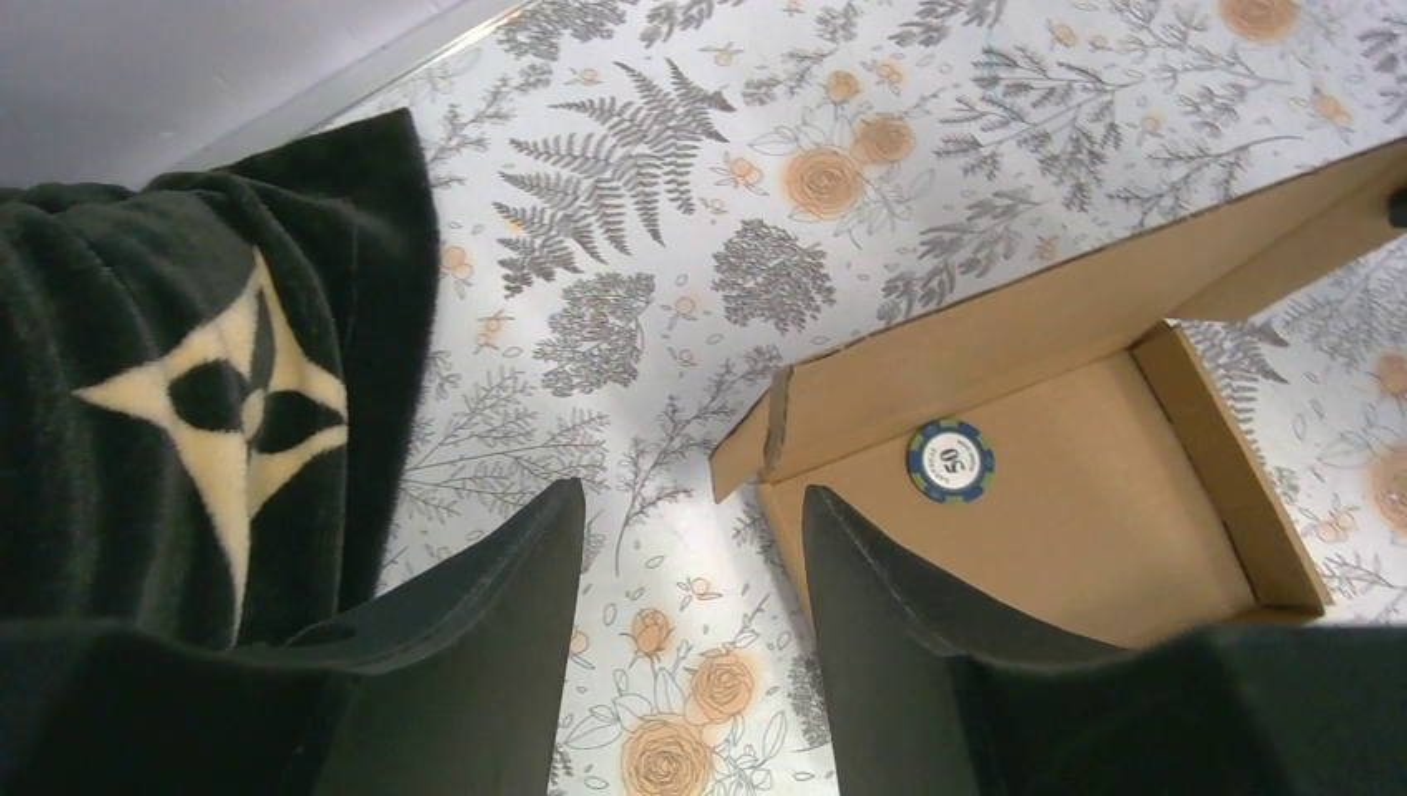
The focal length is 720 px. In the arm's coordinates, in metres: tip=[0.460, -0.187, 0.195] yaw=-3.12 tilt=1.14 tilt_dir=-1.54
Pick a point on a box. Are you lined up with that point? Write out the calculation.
Box: pixel (1125, 534)
Spot straight below the gripper: (705, 554)
Offset right in the picture: about 0.193 m
Offset up in the picture: about 0.009 m
Picture right, in the arm's axes = (cos(yaw), sin(yaw)) = (cos(-3.12), sin(-3.12)) = (-1.000, -0.022)
Picture up, in the arm's axes = (-sin(yaw), cos(yaw)) = (0.022, -1.000)
Move = offset right * picture right + offset up * picture up = 0.193 * (-1.000, -0.022) + 0.009 * (0.022, -1.000) = (-0.193, -0.013) m
New position = tip + move = (0.460, -0.187) + (-0.193, -0.013) = (0.267, -0.200) m
Distance to move = sqrt((-0.193)^2 + (-0.013)^2) = 0.193 m
Lined up (within 0.02 m)? 0.193 >= 0.02, so no
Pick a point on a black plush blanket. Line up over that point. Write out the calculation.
Black plush blanket: pixel (218, 297)
Spot straight below the gripper: (705, 554)
Offset right in the picture: about -0.200 m
Offset up in the picture: about 0.097 m
Picture right, in the arm's axes = (cos(yaw), sin(yaw)) = (cos(-3.12), sin(-3.12)) = (-1.000, -0.022)
Picture up, in the arm's axes = (-sin(yaw), cos(yaw)) = (0.022, -1.000)
Move = offset right * picture right + offset up * picture up = -0.200 * (-1.000, -0.022) + 0.097 * (0.022, -1.000) = (0.202, -0.093) m
New position = tip + move = (0.460, -0.187) + (0.202, -0.093) = (0.662, -0.280) m
Distance to move = sqrt(0.202^2 + (-0.093)^2) = 0.222 m
Lined up to begin with (within 0.02 m)? 0.222 >= 0.02, so no
